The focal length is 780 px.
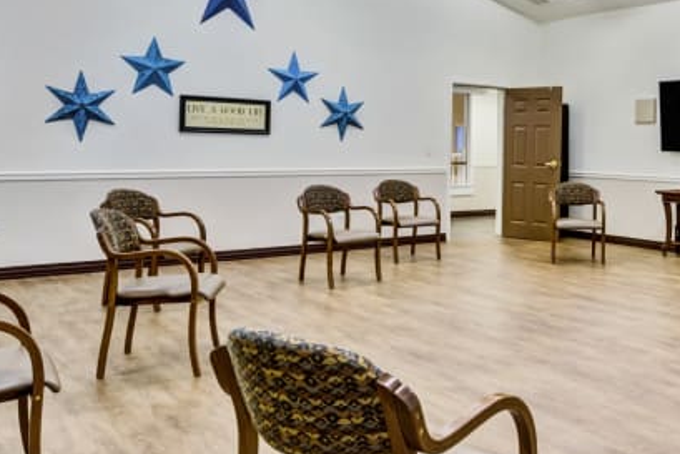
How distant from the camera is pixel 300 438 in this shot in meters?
1.70

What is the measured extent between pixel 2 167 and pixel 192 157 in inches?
62.1

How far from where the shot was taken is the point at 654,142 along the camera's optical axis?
858 cm

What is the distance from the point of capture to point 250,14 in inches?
321

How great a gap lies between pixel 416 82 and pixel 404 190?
165 cm

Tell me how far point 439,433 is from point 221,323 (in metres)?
4.03

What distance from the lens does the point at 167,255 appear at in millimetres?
4343

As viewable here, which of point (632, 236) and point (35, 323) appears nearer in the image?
point (35, 323)

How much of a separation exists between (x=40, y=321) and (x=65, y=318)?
0.15m

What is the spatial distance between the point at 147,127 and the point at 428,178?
3209 millimetres

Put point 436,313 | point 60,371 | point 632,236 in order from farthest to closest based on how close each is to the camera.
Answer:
point 632,236 > point 436,313 > point 60,371

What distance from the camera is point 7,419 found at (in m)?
3.93

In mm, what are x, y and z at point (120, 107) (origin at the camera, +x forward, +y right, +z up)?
(7734, -1963, 1145)

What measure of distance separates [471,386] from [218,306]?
8.56 feet

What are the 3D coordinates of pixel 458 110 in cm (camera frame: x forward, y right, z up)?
(1248, 194, 191)

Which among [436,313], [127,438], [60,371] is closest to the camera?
[127,438]

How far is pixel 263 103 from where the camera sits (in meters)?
8.33

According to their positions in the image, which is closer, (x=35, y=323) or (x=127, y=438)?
(x=127, y=438)

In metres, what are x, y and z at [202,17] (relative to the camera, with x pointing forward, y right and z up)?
(7.93, -1.31, 2.08)

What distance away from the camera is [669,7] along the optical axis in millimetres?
8207

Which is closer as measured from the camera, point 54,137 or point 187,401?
point 187,401

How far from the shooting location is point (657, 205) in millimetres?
8568

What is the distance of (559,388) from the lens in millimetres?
3916
